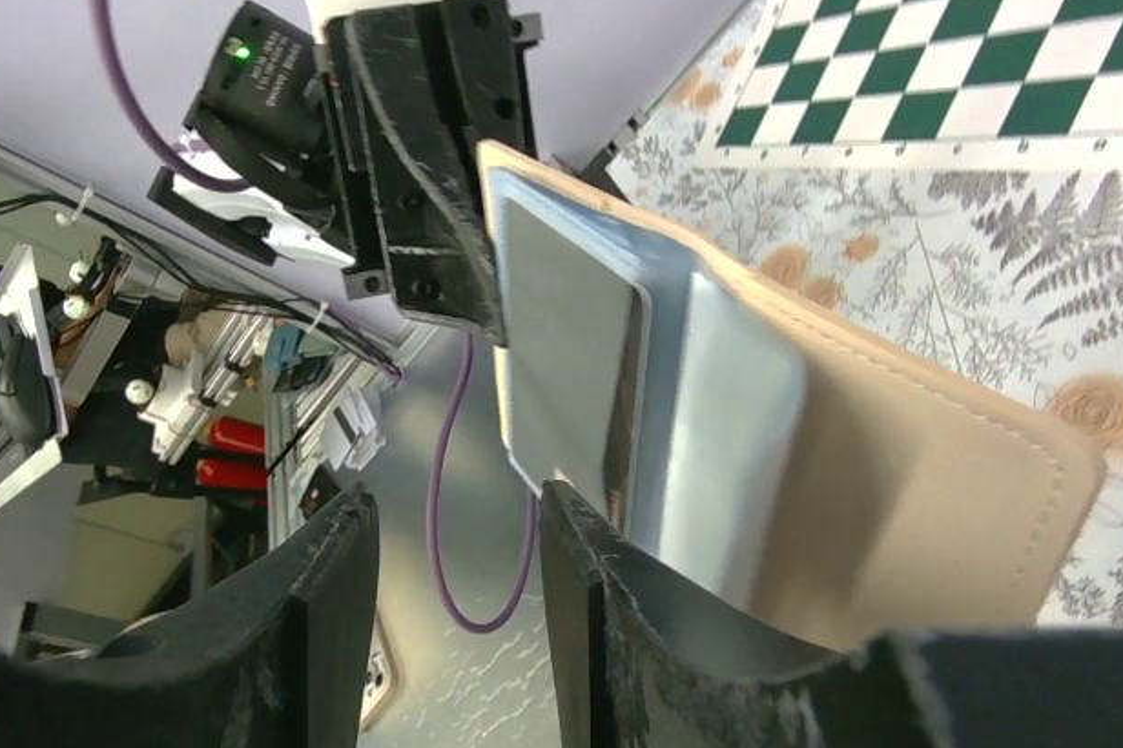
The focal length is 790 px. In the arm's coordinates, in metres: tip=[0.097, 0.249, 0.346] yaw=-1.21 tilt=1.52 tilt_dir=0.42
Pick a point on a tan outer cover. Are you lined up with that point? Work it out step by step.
Tan outer cover: pixel (941, 480)
Going straight down, the gripper lands at: (1100, 740)
Error right in the picture ≈ 0.067 m (measured in the arm's xy plane; from this camera angle, the point appears left of the landing spot)
Error up in the picture ≈ -0.012 m (measured in the arm's xy plane; from this camera angle, the point appears above the landing spot)
Picture right, in the arm's axes = (cos(yaw), sin(yaw)) = (cos(-1.21), sin(-1.21)) = (0.353, -0.936)
Picture up, in the arm's axes = (-sin(yaw), cos(yaw)) = (0.936, 0.353)
Move = error right × picture right + error up × picture up = 0.067 × (0.353, -0.936) + (-0.012) × (0.936, 0.353) = (0.012, -0.067) m
Goal = tip + move = (0.097, 0.249) + (0.012, -0.067) = (0.109, 0.182) m
Distance to move = √(0.012² + (-0.067)²) = 0.068 m
Lined up (within 0.02 m)? 0.068 ≥ 0.02, so no
